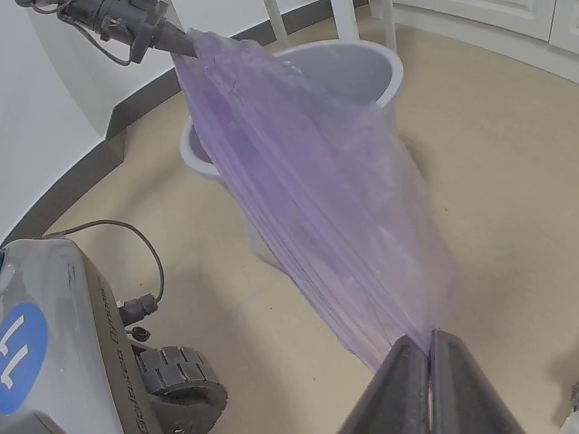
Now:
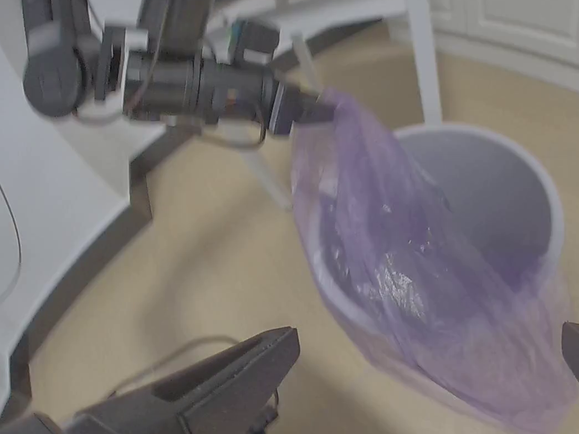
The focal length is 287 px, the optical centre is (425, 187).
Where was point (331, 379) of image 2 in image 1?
[223, 295]
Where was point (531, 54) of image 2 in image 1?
[492, 28]
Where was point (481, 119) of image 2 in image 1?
[431, 83]
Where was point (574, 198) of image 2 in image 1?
[504, 154]
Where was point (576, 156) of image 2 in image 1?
[517, 118]
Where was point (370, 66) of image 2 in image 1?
hidden
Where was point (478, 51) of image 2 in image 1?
[446, 27]
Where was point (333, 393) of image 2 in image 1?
[221, 309]
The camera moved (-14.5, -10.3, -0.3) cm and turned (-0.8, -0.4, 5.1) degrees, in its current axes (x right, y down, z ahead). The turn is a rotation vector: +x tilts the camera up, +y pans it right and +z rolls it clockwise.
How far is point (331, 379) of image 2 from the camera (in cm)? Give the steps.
Same point in image 1: (223, 295)
Lens distortion: too large to triangulate
Depth by eye: about 36.7 cm
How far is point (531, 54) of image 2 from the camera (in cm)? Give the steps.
Same point in image 1: (492, 28)
Lens distortion: too large to triangulate
Depth by eye: about 75.2 cm
